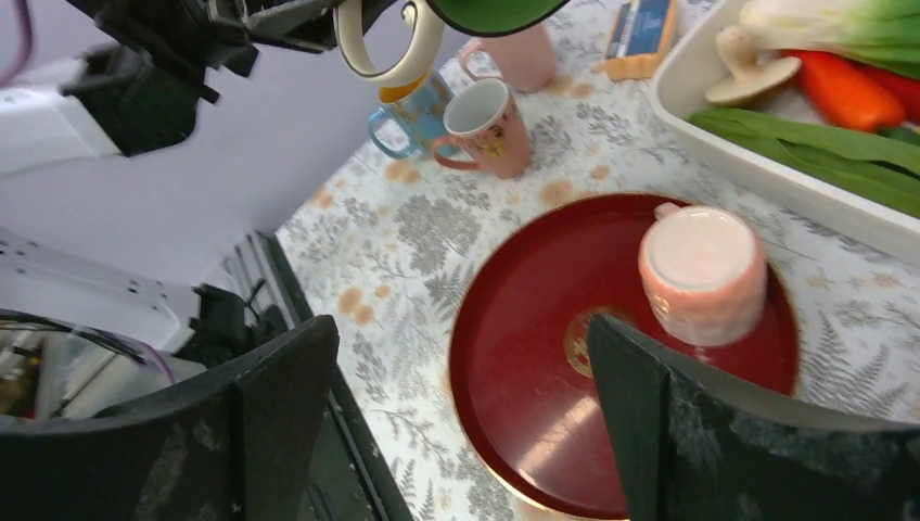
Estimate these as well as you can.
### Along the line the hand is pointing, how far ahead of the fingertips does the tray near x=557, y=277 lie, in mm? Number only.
222

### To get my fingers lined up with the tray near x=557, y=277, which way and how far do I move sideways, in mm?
97 to the right

